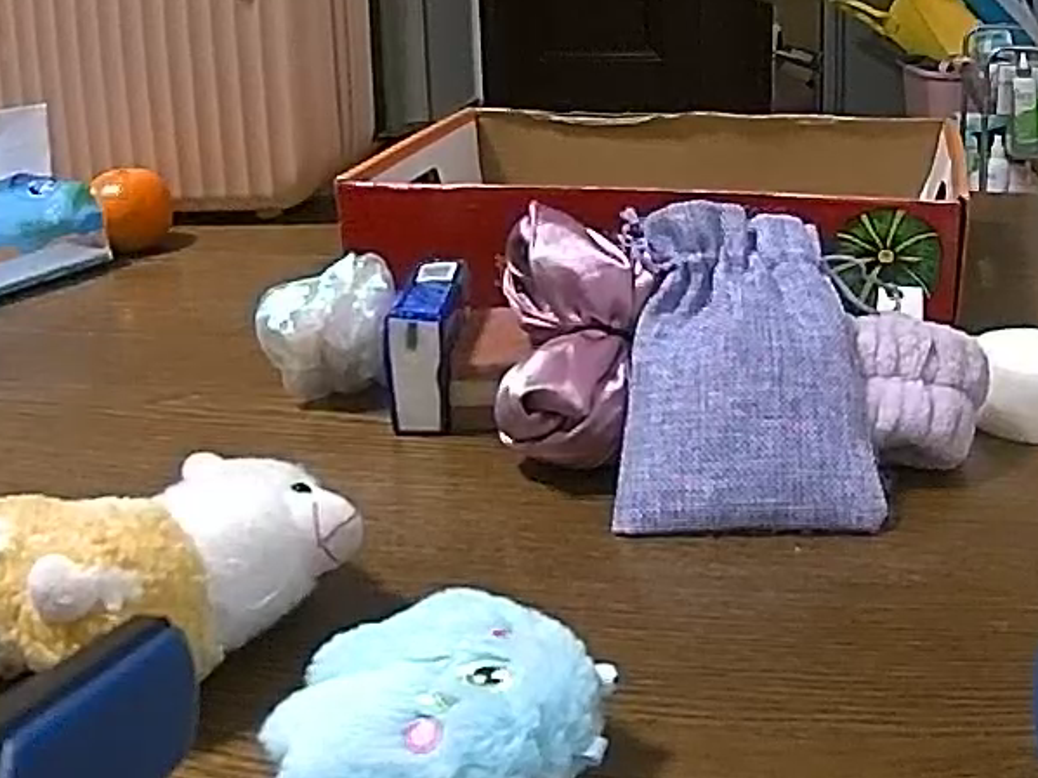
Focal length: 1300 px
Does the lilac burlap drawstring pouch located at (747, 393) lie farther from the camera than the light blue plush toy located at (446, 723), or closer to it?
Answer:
farther
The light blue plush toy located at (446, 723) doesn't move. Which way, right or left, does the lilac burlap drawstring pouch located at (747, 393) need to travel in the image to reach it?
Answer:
left
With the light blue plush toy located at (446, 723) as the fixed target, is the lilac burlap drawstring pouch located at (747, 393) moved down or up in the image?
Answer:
down
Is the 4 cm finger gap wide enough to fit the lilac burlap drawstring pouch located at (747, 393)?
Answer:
no
